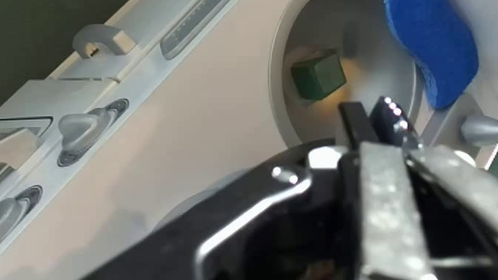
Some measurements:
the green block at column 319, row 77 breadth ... 4 centimetres
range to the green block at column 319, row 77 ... 45 centimetres
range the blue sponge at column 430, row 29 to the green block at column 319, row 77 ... 10 centimetres
